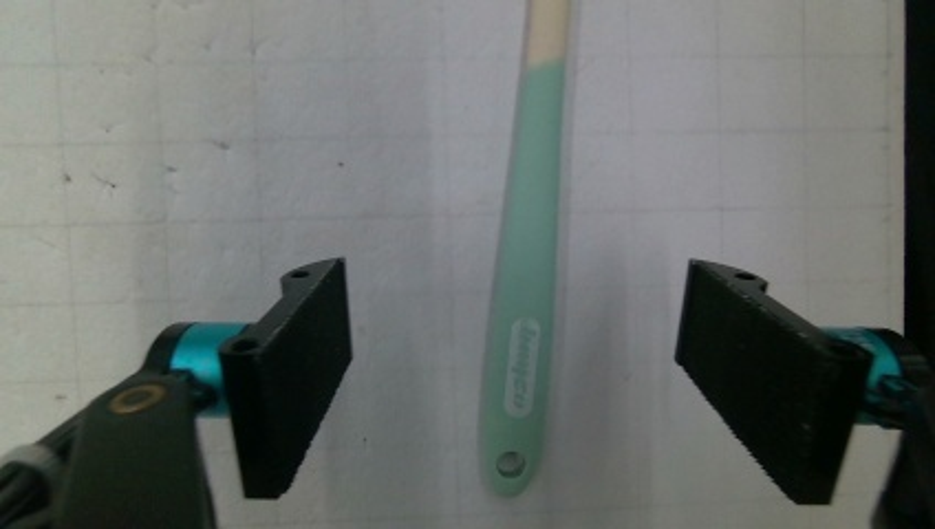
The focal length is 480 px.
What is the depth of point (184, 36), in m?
0.118
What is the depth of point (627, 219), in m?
0.124
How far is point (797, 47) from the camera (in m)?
0.125
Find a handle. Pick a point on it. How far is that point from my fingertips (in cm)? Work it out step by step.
Where the fingertips would meet: pixel (508, 295), depth ≈ 11.4 cm
Handle: pixel (528, 307), depth ≈ 12.3 cm
Forward = object depth - fingertip depth = 12.3 - 11.4 = 0.9 cm
Right of the fingertips ≈ 0.6 cm
Down from the fingertips ≈ 0.4 cm
Total distance = √(forward² + right² + down²) = √(0.9² + 0.6² + 0.4²) = 1.2 cm
